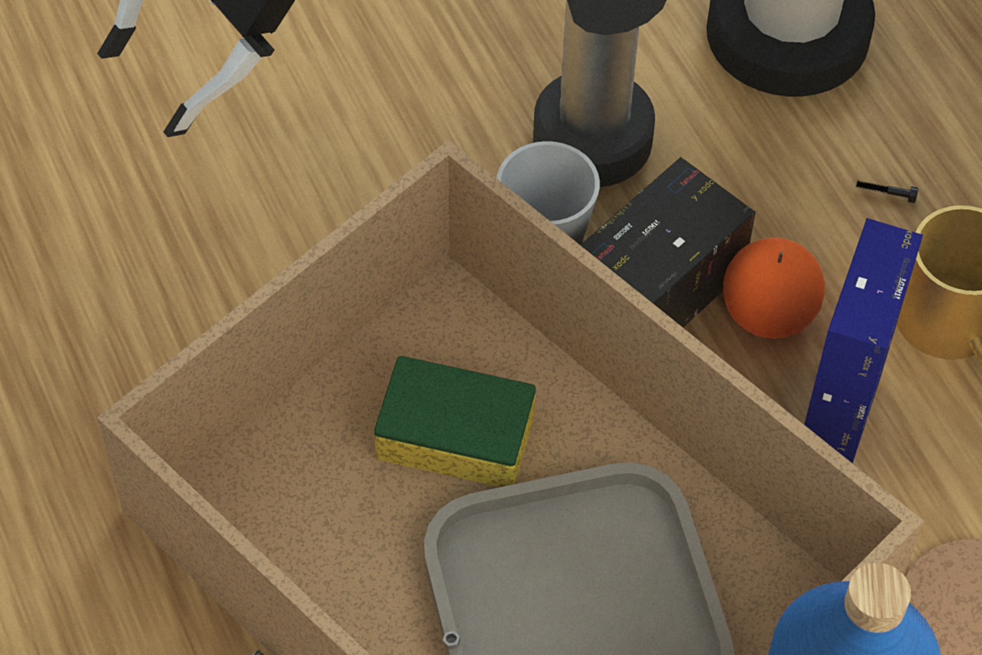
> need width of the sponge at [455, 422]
0.10 meters
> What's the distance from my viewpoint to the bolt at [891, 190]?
1.60 meters
